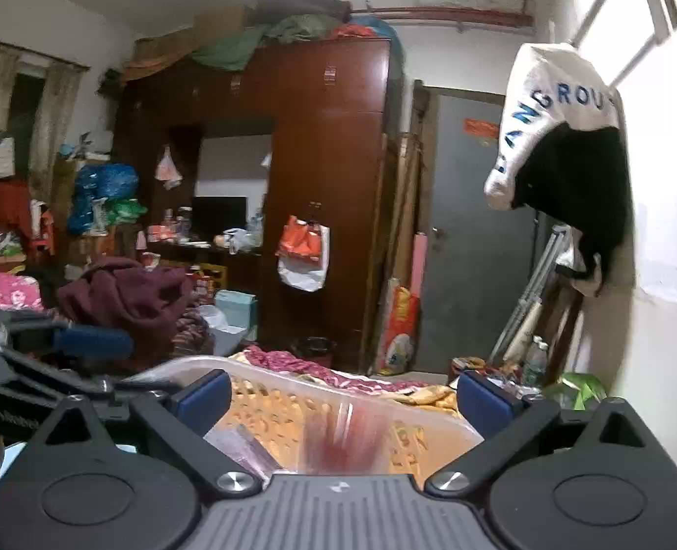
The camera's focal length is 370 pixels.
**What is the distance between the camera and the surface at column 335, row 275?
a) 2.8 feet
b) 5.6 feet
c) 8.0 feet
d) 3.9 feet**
c)

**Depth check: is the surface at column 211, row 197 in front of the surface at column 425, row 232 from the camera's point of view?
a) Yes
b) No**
b)

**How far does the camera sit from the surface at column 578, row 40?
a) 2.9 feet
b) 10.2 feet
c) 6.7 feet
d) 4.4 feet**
a)

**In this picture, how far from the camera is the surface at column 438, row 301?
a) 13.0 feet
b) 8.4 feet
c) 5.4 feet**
b)

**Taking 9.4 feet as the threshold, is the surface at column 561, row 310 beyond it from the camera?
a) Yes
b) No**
b)

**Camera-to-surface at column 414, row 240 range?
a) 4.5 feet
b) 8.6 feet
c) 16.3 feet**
b)

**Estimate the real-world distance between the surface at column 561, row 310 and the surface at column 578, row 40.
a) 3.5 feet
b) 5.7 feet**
a)

